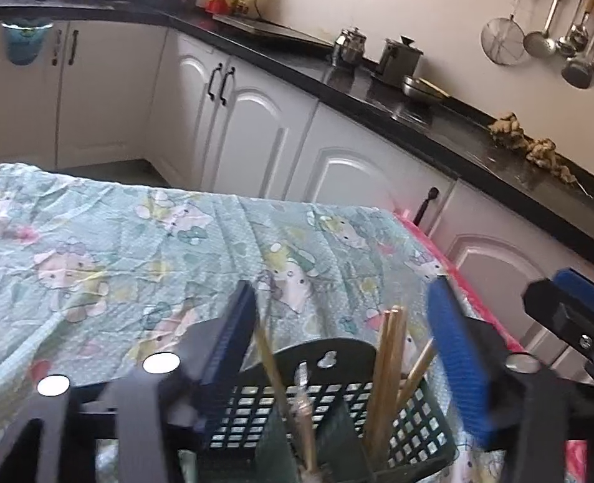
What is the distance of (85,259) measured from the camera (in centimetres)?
41.5

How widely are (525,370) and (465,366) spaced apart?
0.61 inches

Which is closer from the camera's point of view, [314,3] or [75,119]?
[75,119]

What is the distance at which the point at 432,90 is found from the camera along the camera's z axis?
0.979m

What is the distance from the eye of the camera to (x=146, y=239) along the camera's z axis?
48.2 cm

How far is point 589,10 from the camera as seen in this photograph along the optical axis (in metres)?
0.746

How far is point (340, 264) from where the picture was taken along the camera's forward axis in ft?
1.848

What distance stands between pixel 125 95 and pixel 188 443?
1.534 m

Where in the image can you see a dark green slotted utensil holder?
(331, 432)

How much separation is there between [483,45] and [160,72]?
3.947ft

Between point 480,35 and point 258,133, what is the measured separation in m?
0.798

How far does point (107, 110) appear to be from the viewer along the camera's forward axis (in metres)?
1.310

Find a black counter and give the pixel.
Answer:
(400, 107)

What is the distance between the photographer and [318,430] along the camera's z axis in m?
0.272

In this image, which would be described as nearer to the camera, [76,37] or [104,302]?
[104,302]

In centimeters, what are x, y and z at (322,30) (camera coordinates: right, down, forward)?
(9.3, -88.0, 144.3)

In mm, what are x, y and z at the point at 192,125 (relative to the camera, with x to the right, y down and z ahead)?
(-373, -399, 1277)

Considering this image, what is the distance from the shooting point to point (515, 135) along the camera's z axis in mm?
911

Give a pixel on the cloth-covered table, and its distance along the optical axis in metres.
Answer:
[88, 276], 0.398 metres

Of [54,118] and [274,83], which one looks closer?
[274,83]
